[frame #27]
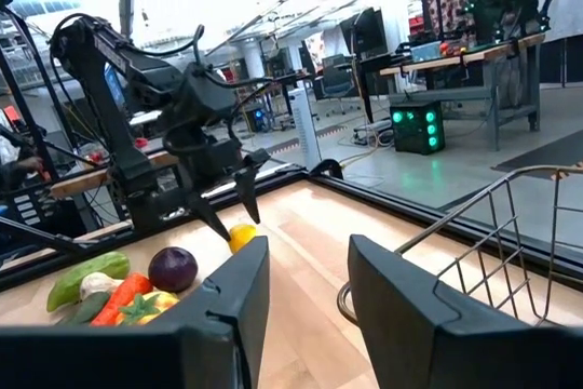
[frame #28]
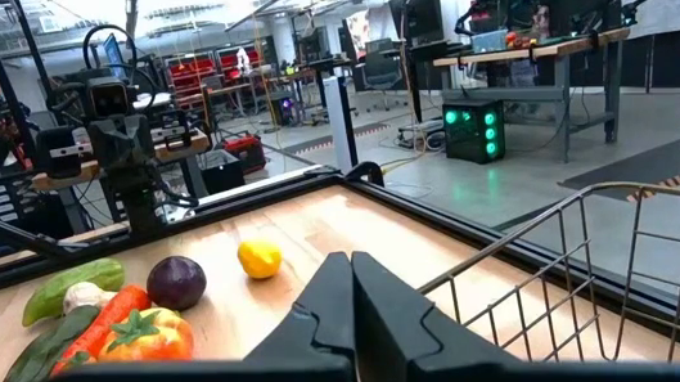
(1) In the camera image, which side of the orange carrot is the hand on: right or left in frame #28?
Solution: right
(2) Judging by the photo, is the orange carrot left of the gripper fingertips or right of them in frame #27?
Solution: left
